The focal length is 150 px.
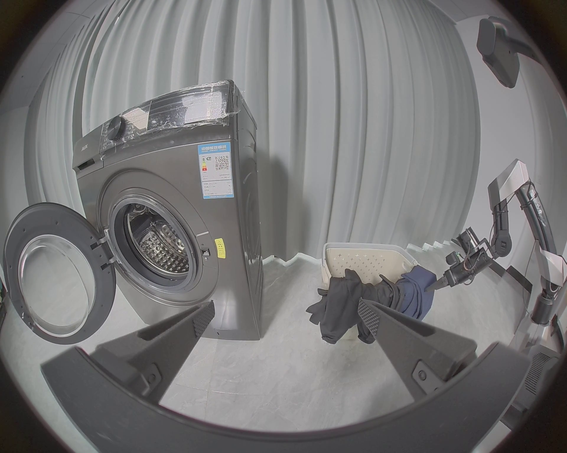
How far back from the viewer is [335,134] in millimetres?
749

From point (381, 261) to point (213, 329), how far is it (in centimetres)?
77.8

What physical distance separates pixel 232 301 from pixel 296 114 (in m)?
0.898

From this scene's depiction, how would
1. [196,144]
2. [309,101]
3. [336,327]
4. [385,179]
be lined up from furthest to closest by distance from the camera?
[385,179] → [309,101] → [336,327] → [196,144]

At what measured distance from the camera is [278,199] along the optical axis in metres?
0.911

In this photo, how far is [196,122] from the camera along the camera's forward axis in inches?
9.02

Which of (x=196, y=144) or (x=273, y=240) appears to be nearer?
(x=196, y=144)

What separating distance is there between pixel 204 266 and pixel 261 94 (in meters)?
0.875

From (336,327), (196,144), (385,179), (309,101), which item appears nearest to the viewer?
(196,144)

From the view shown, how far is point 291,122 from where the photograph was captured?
2.301 ft

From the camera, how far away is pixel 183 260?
0.635 m

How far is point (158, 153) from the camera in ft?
0.821

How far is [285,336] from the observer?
0.578 metres

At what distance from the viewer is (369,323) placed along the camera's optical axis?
82mm

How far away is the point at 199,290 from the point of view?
1.346 feet

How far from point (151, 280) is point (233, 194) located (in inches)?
17.77

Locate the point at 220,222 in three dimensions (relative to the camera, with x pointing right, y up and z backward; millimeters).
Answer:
(-139, 6, -325)

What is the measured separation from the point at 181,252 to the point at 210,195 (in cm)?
51.7

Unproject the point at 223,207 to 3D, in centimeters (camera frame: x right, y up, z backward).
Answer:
(-12.7, 3.7, -31.1)

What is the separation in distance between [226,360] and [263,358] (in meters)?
0.148

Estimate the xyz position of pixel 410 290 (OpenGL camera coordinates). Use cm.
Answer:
(39.3, -20.0, -36.5)

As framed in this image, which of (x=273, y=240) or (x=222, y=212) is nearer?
(x=222, y=212)

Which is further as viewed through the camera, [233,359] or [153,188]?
[233,359]
